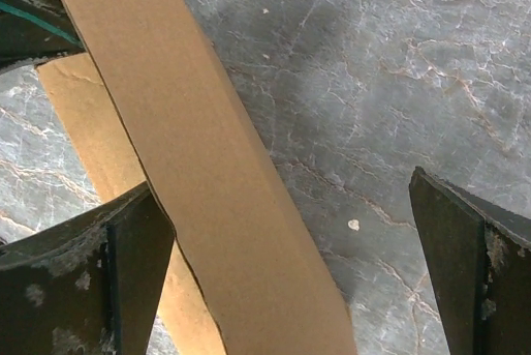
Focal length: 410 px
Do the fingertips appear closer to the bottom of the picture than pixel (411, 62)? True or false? True.
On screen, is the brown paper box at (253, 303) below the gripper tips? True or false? True.
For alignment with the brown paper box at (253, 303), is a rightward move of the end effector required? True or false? False.
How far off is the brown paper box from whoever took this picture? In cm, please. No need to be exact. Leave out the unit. 12
